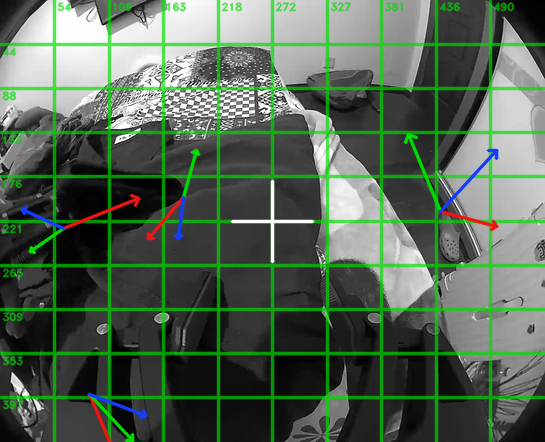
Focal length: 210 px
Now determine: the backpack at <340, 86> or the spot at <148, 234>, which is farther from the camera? backpack at <340, 86>
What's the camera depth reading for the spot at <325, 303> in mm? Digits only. 101
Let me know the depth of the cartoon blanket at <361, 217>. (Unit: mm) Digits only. 191
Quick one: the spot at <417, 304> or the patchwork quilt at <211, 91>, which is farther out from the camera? patchwork quilt at <211, 91>
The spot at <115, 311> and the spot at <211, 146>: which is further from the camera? spot at <211, 146>
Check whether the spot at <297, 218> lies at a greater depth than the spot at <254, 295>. Yes
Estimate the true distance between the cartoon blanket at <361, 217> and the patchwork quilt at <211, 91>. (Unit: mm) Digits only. 468
